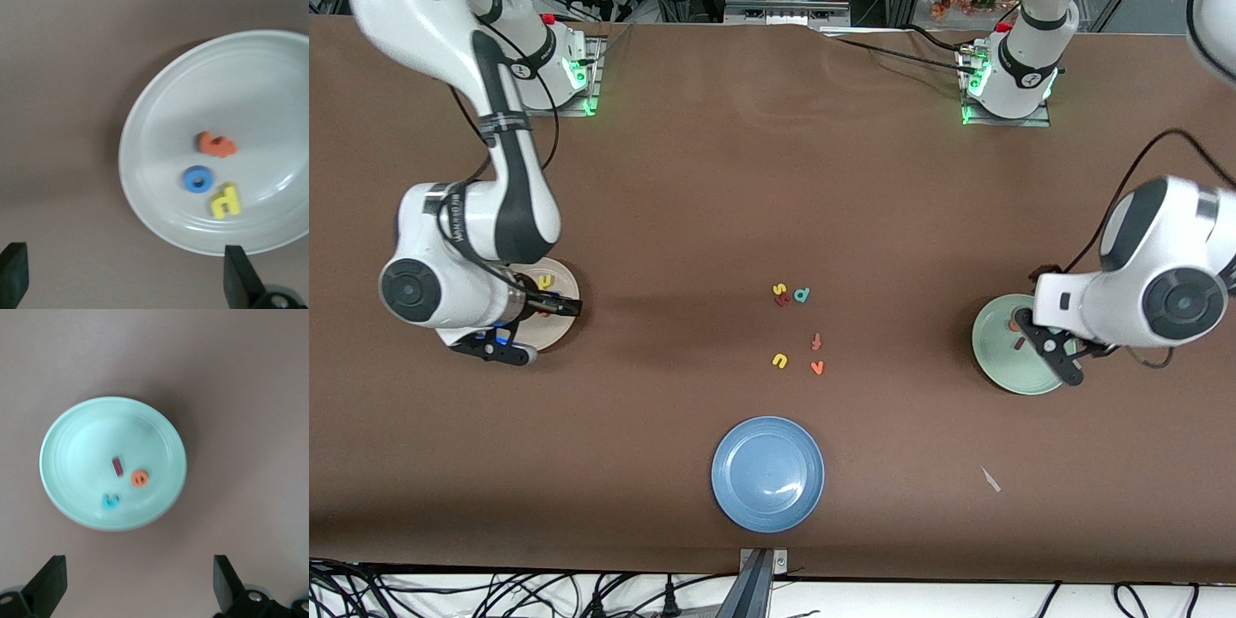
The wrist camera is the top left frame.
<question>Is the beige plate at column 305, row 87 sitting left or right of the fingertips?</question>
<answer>right</answer>
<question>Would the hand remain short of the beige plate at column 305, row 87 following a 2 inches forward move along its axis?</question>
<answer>Yes.</answer>
